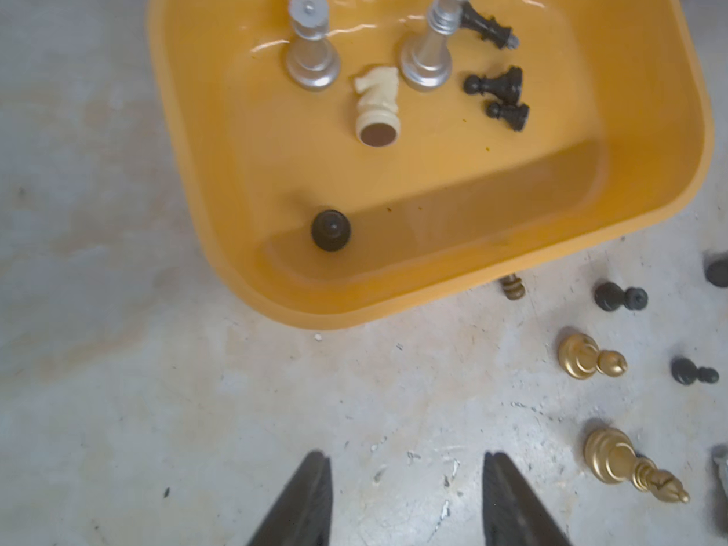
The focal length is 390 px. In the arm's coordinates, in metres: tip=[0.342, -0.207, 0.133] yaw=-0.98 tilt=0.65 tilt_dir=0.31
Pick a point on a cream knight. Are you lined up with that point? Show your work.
Cream knight: at (375, 107)
Where the gripper would land if lowered straight down: (349, 374)
Offset right in the picture ≈ 0.010 m
Offset up in the picture ≈ 0.133 m
Picture right, in the arm's axes = (cos(yaw), sin(yaw)) = (cos(-0.98), sin(-0.98)) = (0.557, -0.830)
Picture up, in the arm's axes = (-sin(yaw), cos(yaw)) = (0.830, 0.557)
Move = offset right * picture right + offset up * picture up = 0.010 * (0.557, -0.830) + 0.133 * (0.830, 0.557) = (0.116, 0.066) m
Goal = tip + move = (0.342, -0.207) + (0.116, 0.066) = (0.458, -0.141) m
Distance to move = sqrt(0.116^2 + 0.066^2) = 0.133 m
Lined up (within 0.02 m)? 0.133 >= 0.02, so no
